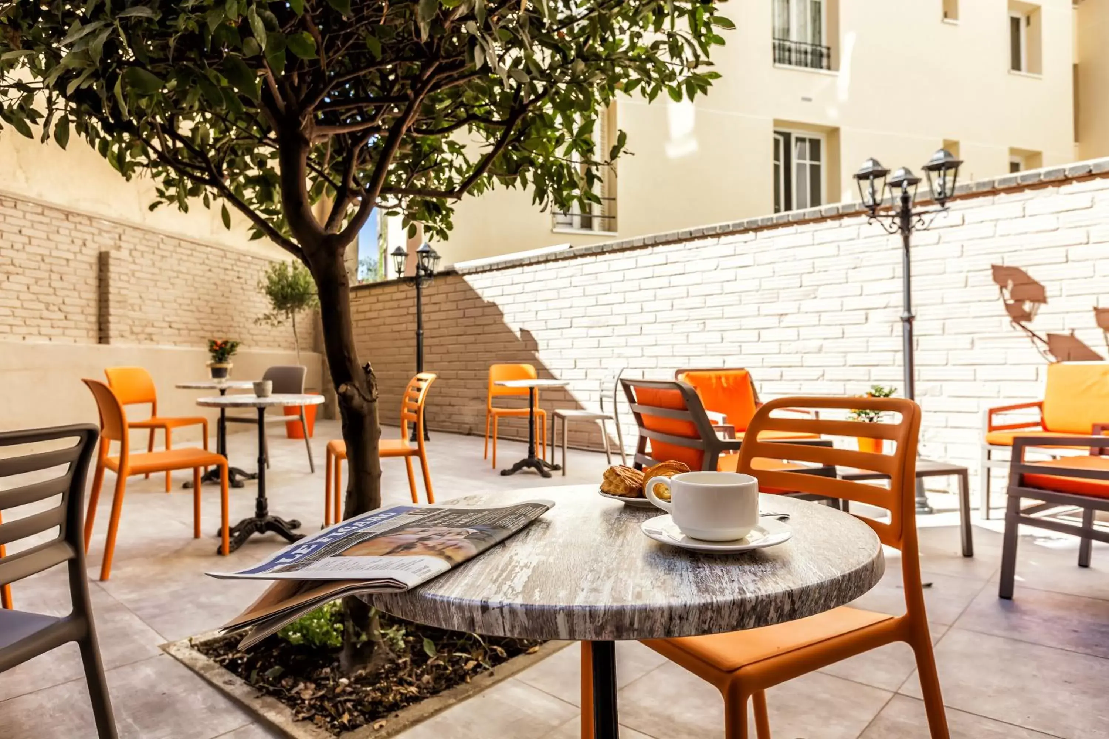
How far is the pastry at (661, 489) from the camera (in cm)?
92.1
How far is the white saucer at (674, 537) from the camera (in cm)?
68.3
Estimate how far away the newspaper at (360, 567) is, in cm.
63.2
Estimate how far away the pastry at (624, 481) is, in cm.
93.2
